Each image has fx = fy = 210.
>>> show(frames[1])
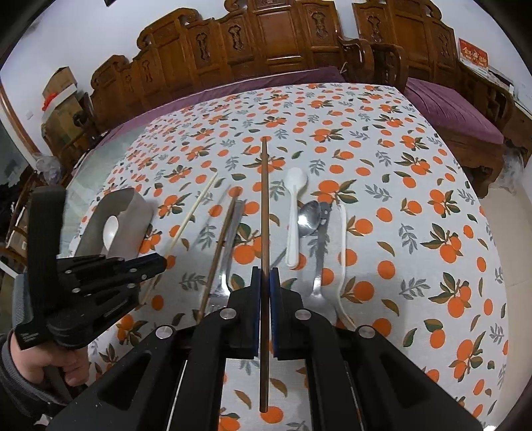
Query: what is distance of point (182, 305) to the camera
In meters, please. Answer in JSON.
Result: {"value_m": 0.212}
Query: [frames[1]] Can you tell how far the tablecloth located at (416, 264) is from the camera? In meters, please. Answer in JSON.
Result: {"value_m": 0.175}
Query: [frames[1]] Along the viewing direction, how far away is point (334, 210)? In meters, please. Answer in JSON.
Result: {"value_m": 0.237}
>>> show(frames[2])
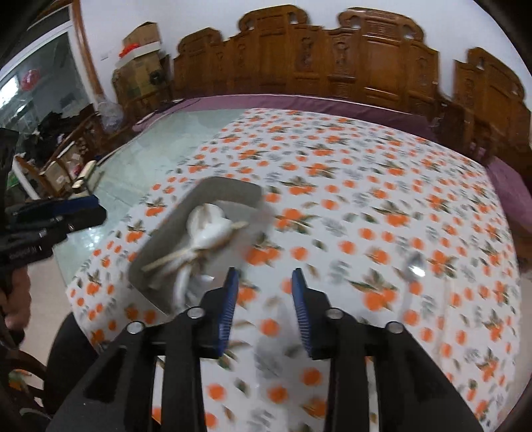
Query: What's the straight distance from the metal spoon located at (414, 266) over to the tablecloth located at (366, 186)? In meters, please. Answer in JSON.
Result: {"value_m": 0.170}
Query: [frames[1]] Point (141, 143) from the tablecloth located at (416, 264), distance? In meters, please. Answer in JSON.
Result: {"value_m": 0.727}
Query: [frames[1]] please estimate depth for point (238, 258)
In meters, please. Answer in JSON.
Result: {"value_m": 0.231}
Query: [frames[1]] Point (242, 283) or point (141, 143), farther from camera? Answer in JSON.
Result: {"value": "point (141, 143)"}
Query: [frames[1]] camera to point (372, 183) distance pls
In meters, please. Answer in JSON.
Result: {"value_m": 0.248}
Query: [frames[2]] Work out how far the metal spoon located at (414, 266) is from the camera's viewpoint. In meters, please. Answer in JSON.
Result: {"value_m": 0.227}
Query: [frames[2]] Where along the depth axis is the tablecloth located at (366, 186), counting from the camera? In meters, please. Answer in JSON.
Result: {"value_m": 0.337}
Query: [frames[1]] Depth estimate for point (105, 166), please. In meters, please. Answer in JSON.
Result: {"value_m": 0.540}
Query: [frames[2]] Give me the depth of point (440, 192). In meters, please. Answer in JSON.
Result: {"value_m": 0.301}
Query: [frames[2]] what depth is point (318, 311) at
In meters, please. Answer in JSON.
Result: {"value_m": 0.085}
